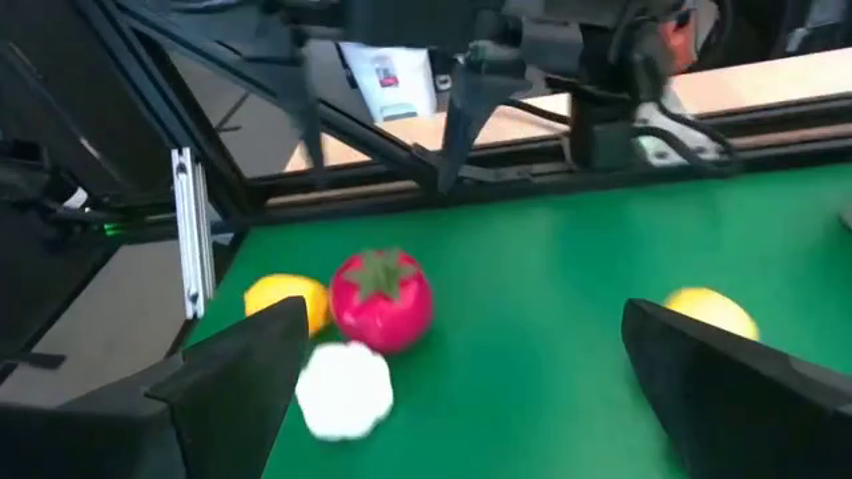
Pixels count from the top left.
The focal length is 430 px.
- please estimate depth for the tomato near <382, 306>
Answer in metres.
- The tomato near <382, 306> lies at roughly 0.27 m from the camera.
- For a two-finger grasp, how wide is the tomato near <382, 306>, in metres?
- The tomato near <382, 306> has a width of 0.06 m.
